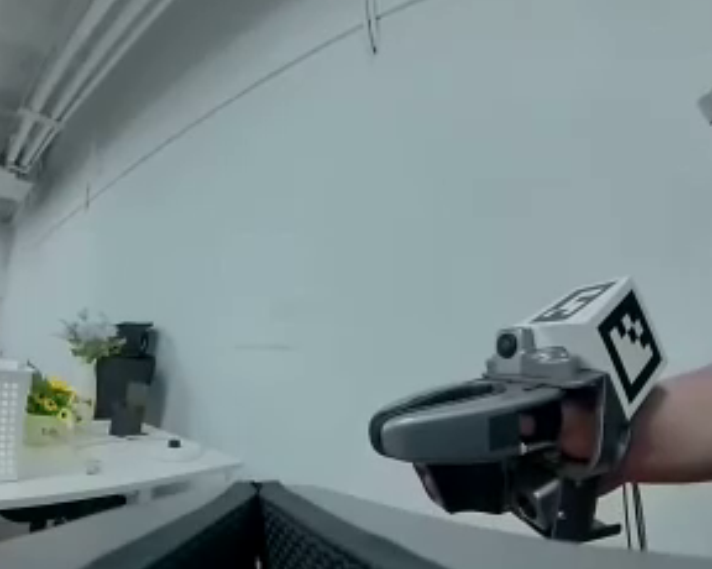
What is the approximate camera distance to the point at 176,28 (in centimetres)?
202.7

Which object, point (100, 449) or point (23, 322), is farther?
point (23, 322)

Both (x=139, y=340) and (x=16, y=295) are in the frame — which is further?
(x=16, y=295)

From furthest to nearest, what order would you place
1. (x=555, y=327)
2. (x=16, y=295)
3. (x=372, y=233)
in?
(x=16, y=295) → (x=372, y=233) → (x=555, y=327)

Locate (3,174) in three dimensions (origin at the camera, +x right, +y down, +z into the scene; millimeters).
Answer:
(-3949, -1381, 3010)

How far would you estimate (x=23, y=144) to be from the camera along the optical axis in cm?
261.5

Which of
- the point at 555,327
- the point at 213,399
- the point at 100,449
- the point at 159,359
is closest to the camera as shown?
the point at 555,327

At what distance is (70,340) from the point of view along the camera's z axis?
86.6 centimetres

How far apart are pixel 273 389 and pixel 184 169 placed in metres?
1.194

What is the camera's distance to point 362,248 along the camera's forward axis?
1100 millimetres

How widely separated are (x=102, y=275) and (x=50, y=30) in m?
2.373

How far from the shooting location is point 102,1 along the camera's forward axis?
54.23 inches

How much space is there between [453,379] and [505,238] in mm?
354

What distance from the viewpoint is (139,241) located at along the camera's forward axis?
5.963 feet

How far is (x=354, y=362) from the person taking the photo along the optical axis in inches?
41.42

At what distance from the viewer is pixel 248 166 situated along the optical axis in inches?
55.71

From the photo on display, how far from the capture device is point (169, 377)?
1490mm

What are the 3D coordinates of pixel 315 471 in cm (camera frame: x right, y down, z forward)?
(-10.3, 56.0, 104.9)

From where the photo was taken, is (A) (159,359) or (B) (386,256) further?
(A) (159,359)

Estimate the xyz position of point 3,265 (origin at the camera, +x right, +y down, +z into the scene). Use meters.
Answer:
(-5.568, -0.380, 4.304)

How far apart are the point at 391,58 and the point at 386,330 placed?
85.6 cm

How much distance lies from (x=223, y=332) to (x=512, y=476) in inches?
49.92

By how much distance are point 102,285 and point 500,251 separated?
223.9 centimetres
